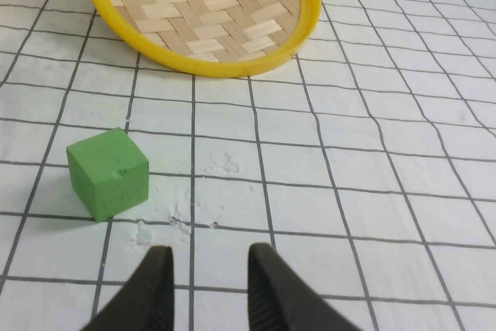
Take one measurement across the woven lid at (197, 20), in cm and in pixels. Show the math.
Physical span ≈ 15.4 cm
Edge pixels: (126, 20), (298, 20)
Span in the image = 298 - 126 = 172 px
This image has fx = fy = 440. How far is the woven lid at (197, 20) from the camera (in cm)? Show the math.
Distance from the camera = focal length * physical span / span in the image = 440 * 15.4 / 172 = 39.4 cm
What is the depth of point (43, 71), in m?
0.35
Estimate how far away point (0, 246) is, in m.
0.24
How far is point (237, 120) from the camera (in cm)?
33.3
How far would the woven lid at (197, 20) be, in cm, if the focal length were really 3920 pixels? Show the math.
Distance from the camera = focal length * physical span / span in the image = 3920 * 15.4 / 172 = 351.0 cm
